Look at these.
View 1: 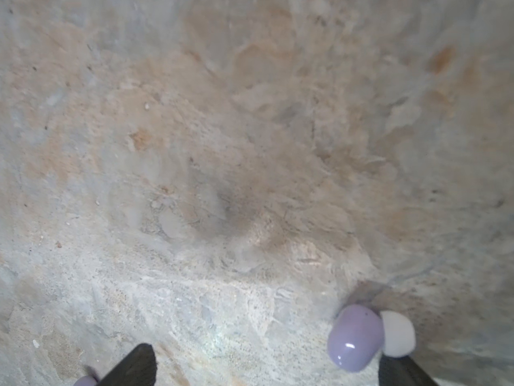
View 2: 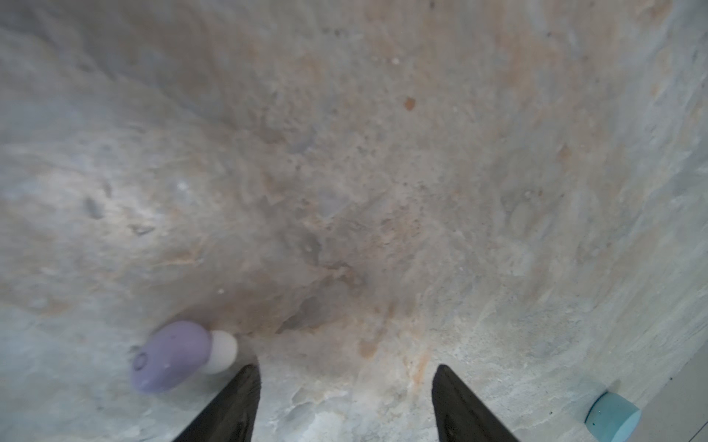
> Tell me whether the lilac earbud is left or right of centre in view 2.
left
